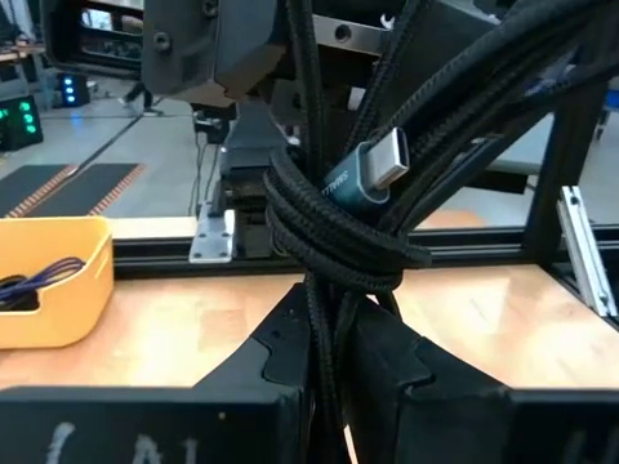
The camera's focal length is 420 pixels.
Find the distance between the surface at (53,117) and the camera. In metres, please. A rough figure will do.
5.02 m
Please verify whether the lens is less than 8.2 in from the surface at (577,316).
nope
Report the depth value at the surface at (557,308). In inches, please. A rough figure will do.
18 in
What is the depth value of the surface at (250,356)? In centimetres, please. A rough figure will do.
7 cm
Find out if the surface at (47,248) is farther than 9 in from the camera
yep
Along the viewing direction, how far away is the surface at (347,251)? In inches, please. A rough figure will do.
3 in
